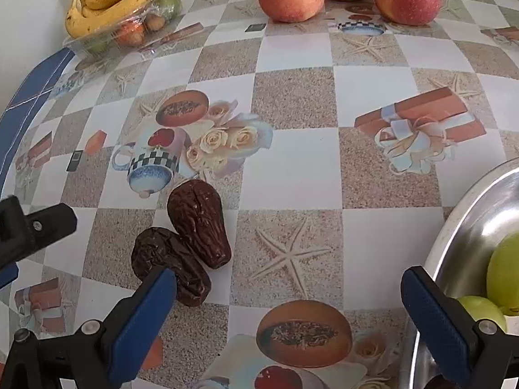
How long is the dark wrinkled fruit at (193,204) physically?
A) 10.9 centimetres
B) 23.0 centimetres
C) 5.1 centimetres
C
Tell me the distance from the viewpoint to the green fruit at (518,262).
A) 14.5 centimetres
B) 10.2 centimetres
B
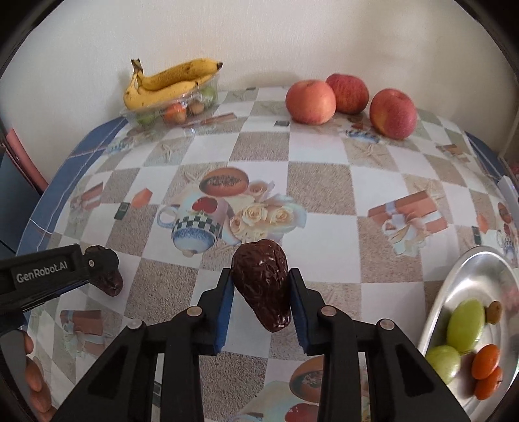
Tell me the distance from the viewpoint to the dark wrinkled fruit at (258,268).
A) 5.5 centimetres
B) 9.3 centimetres
B
